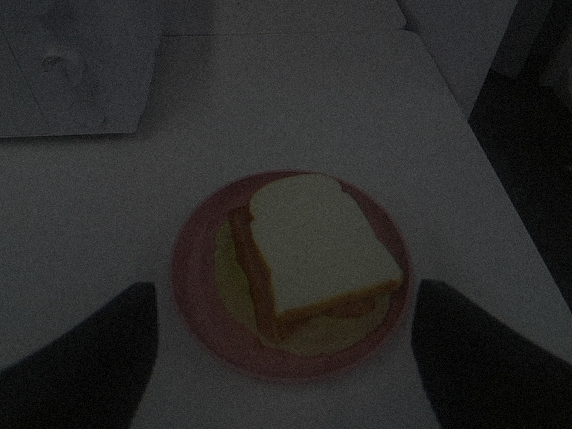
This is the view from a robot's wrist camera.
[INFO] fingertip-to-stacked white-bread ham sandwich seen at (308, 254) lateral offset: 1 in to the right
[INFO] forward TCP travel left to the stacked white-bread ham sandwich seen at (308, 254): 9 in
